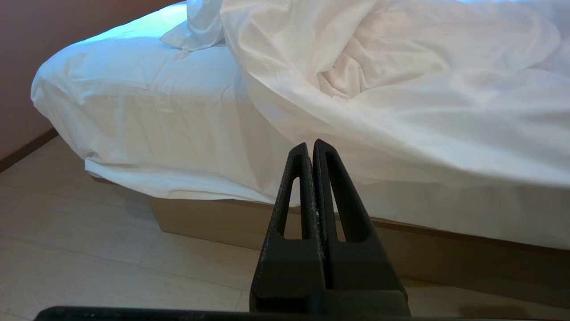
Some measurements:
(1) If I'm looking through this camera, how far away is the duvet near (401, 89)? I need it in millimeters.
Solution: 438 mm
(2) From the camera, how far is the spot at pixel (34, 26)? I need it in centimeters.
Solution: 131.2 cm
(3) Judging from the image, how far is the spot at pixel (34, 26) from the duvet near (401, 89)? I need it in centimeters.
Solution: 166.7 cm
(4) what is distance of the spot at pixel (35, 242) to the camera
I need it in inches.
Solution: 37.9 in
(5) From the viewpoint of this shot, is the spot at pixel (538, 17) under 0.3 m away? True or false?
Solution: false
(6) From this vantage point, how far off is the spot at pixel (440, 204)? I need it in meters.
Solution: 0.512 m
